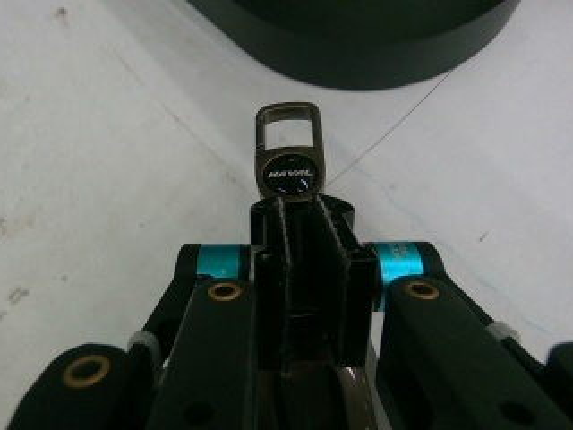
> Checking: how far is the surface at (6,366) from my camera right now? Measure in inches. Number only.
5.6
> I need the actual distance from the surface at (153,142) to the surface at (162,165), not the on-screen one. Measure in inches. Number only.
0.5
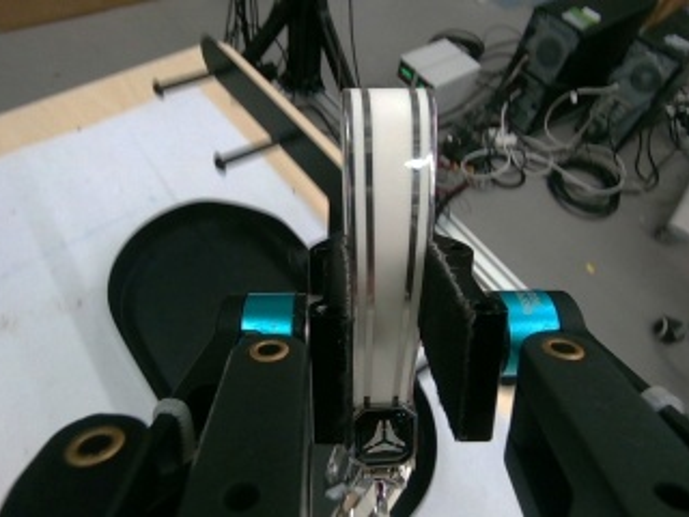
> Checking: how far is the surface at (412,207) from my camera right now? Measure in inches. Number only.
3.9
> I need the actual distance from the surface at (7,326) to the surface at (560,31), not the on-screen one. Measure in inches. Number only.
54.8
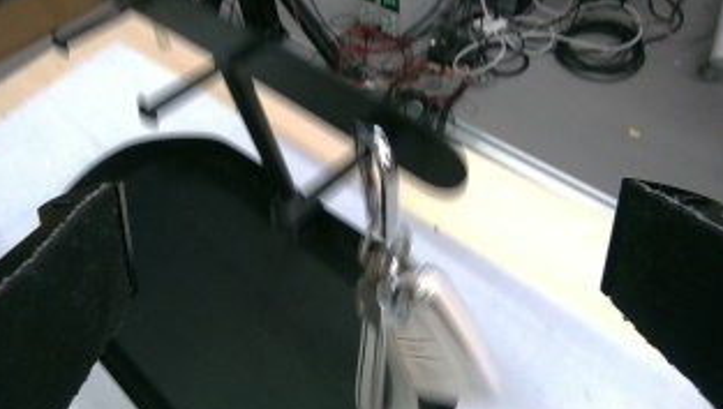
> Checking: how far is the surface at (640,128) from my camera right now? Measure in inches. Number only.
47.5
> I need the actual distance from the surface at (640,128) to the surface at (246,68), not the on-screen one. Measure in inches. Number only.
48.9
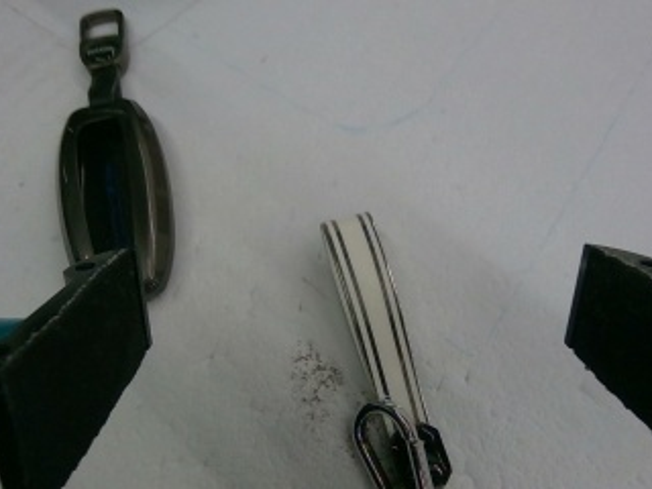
> Checking: how far is the surface at (500,80) from my camera right now? Measure in inches. Number only.
8.2
> I need the actual distance from the surface at (100,27) to the surface at (379,182), not the on-screen one. Measure in inches. Number only.
6.3
